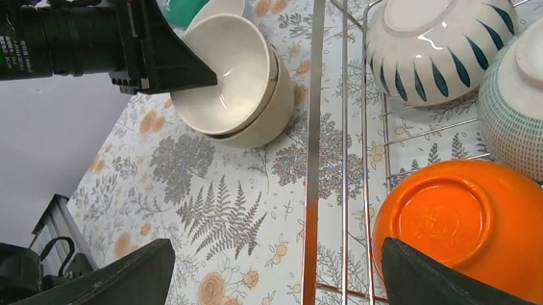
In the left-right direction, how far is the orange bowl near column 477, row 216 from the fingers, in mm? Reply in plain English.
About 103 millimetres right, I think.
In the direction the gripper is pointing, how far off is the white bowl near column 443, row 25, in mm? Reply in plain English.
172 millimetres from the fingertips.
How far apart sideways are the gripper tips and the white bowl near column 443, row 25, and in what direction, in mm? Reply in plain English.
For the white bowl near column 443, row 25: 111 millimetres right.
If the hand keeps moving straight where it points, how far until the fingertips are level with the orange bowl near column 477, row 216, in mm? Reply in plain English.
Approx. 37 millimetres.
